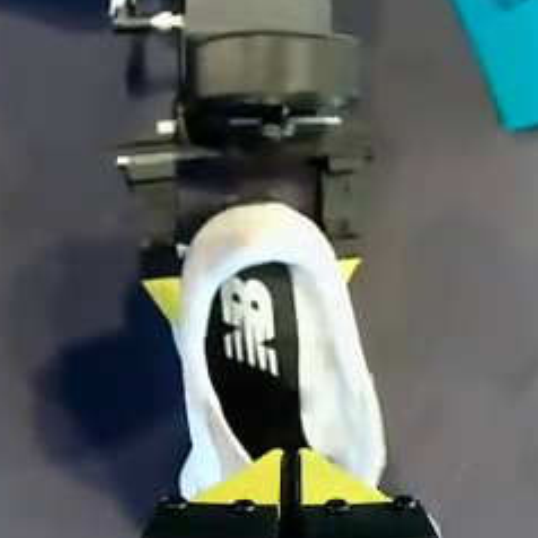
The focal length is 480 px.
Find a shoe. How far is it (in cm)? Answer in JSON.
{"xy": [274, 367], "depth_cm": 26.9}
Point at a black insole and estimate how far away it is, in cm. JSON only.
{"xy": [254, 308], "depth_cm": 26.2}
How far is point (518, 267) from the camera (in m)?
0.347
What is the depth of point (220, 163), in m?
0.294
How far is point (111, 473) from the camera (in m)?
0.281
